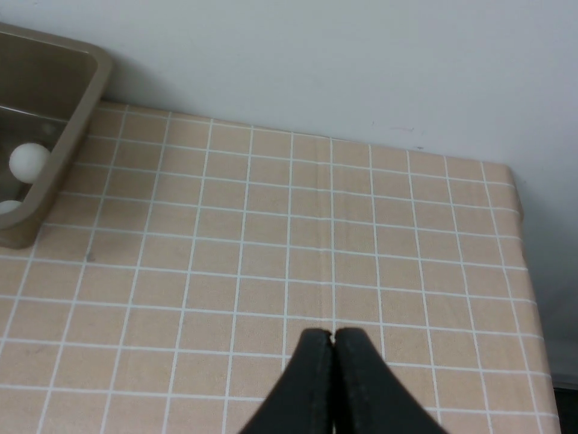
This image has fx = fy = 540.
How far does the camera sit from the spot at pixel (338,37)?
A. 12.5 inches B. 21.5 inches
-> B
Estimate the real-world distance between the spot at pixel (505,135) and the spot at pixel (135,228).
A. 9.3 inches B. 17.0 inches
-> B
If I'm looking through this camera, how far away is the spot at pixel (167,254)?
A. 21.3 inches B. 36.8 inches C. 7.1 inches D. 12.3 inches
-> A
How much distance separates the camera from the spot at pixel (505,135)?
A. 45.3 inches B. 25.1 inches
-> B
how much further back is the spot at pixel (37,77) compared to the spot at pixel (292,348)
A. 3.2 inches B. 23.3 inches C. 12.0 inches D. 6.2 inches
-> A
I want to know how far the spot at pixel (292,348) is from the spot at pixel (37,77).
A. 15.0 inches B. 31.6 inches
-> A
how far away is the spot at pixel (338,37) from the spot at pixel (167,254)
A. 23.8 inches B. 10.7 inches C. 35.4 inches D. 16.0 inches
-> B
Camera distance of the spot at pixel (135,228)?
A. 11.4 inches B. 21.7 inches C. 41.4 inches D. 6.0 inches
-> B
